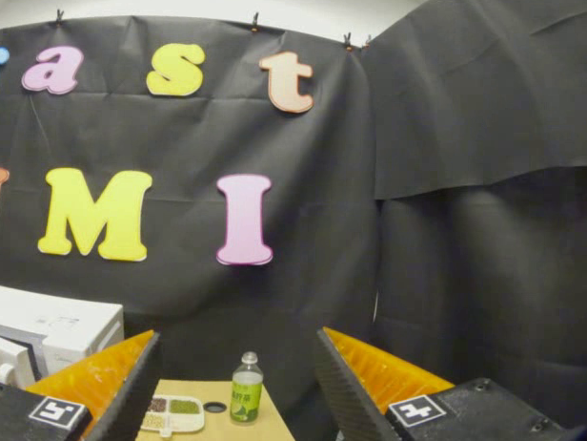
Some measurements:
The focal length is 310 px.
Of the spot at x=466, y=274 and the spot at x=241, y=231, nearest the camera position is the spot at x=466, y=274.
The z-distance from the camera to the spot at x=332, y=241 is 980 millimeters.
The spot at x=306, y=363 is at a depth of 931 millimeters.
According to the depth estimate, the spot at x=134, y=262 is 796 millimeters from the camera.
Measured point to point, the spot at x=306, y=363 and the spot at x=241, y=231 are 550 millimeters apart.
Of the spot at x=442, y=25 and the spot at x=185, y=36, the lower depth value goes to the spot at x=442, y=25.
